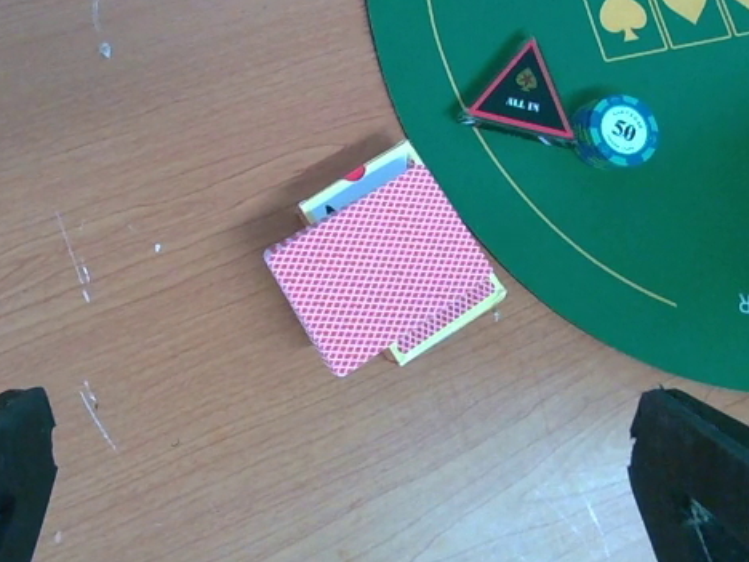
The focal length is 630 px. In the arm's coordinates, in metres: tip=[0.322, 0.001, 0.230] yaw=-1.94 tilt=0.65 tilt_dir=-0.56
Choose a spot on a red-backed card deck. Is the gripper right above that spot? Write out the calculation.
Red-backed card deck: at (381, 272)
Where the gripper would land: (280, 364)
Error right in the image: about 0.044 m
Error up in the image: about 0.043 m
Image right, in the arm's axes = (cos(yaw), sin(yaw)) = (cos(-1.94), sin(-1.94)) = (-0.361, -0.933)
Image up, in the arm's axes = (-sin(yaw), cos(yaw)) = (0.933, -0.361)
Move = error right * image right + error up * image up = 0.044 * (-0.361, -0.933) + 0.043 * (0.933, -0.361) = (0.024, -0.057) m
New position = tip + move = (0.322, 0.001) + (0.024, -0.057) = (0.346, -0.056) m
Distance to move = sqrt(0.024^2 + (-0.057)^2) = 0.062 m
Lined up (within 0.02 m)? 0.062 >= 0.02, so no
